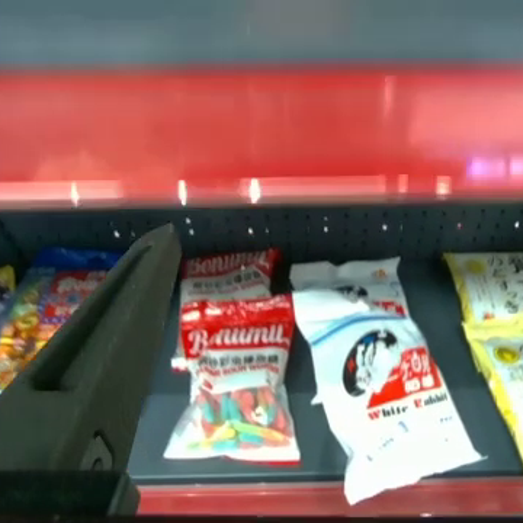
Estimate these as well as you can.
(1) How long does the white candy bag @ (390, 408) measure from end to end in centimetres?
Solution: 18.3 cm
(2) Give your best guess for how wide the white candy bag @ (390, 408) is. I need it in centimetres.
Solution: 11.9 cm
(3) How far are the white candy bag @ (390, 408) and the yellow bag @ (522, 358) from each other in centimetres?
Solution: 16.9 cm
